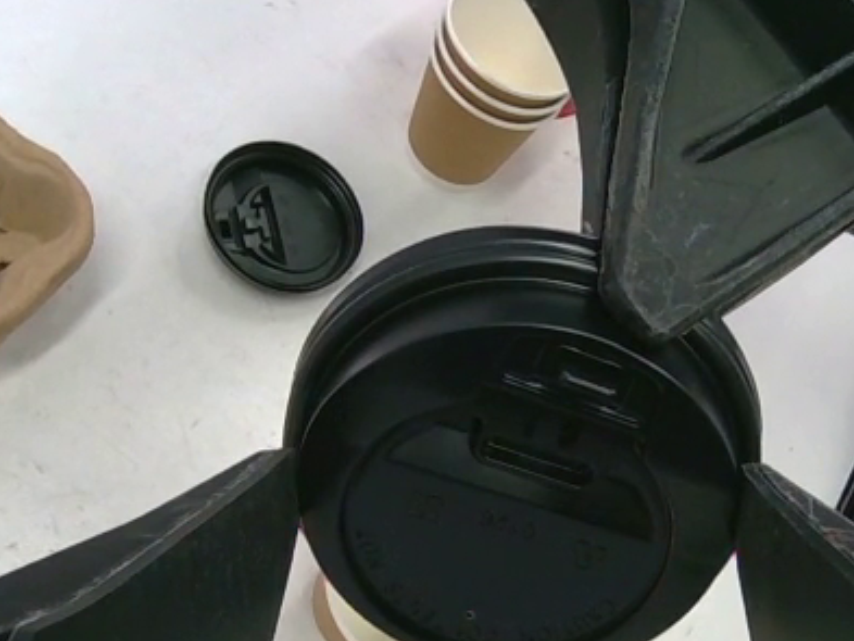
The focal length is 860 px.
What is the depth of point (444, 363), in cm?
13.4
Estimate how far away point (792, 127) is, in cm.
16.1
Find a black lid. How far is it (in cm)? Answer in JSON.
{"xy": [281, 216], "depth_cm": 50.0}
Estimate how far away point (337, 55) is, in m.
0.58
